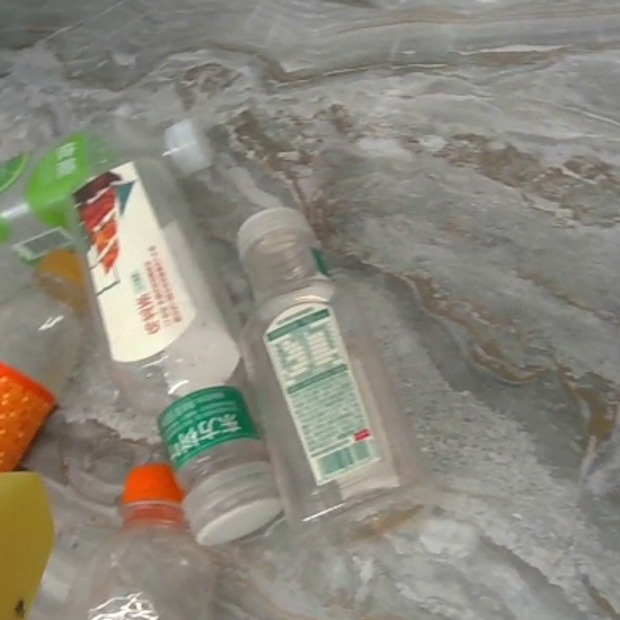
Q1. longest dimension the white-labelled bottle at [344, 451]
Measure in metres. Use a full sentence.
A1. Measured along its longest side, the white-labelled bottle at [344, 451] is about 0.162 metres.

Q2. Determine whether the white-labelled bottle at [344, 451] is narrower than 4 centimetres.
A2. no

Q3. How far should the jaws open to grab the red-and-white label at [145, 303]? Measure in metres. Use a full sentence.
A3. The width of the red-and-white label at [145, 303] is 0.040 metres.

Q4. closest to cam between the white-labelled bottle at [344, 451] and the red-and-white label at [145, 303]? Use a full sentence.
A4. Between the red-and-white label at [145, 303] and the white-labelled bottle at [344, 451], the nearer to the camera turns out to be the white-labelled bottle.

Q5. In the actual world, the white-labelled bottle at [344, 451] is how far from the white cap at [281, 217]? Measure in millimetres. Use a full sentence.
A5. The 3D distance between the white-labelled bottle at [344, 451] and the white cap at [281, 217] comes to 131 millimetres.

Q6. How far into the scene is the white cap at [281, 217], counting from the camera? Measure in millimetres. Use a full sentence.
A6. From the lens, the white cap at [281, 217] is about 316 millimetres away.

